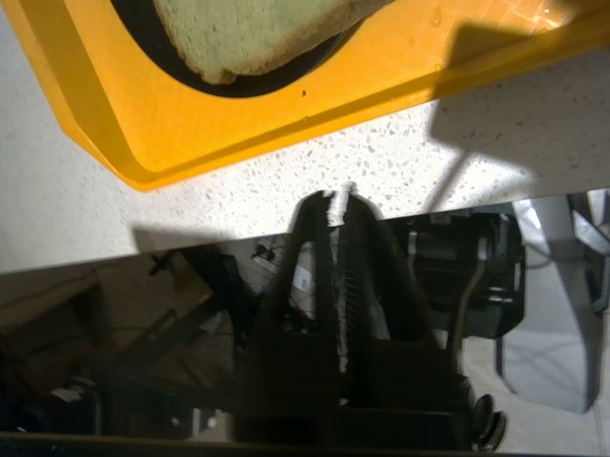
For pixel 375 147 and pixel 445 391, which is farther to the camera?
pixel 375 147

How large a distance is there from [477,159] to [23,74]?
0.399 meters

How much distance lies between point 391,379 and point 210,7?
0.222 metres

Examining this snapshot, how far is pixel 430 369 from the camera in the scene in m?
0.076

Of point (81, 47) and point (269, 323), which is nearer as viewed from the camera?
point (269, 323)

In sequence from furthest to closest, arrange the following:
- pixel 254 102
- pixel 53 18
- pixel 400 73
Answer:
1. pixel 53 18
2. pixel 254 102
3. pixel 400 73

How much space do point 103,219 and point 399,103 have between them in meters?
0.325

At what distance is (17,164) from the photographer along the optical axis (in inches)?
17.95

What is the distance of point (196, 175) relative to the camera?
310 millimetres

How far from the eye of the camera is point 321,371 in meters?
0.075

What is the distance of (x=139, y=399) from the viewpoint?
578 mm

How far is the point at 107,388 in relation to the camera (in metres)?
0.605

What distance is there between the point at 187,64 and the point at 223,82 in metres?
0.025

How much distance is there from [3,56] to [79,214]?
0.162m

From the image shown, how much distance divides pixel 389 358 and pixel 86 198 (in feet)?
1.367

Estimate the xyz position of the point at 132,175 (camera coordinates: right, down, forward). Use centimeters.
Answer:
(-14.5, -4.5, 35.3)

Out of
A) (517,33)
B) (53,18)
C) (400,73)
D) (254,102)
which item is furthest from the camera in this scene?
(53,18)

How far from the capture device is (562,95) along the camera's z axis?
0.638ft

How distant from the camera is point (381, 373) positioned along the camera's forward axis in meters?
0.075

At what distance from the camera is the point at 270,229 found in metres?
0.316

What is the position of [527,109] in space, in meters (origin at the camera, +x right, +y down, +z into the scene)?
(0.104, -0.056, 0.203)

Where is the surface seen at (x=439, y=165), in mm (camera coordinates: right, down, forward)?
(72, -35, 235)
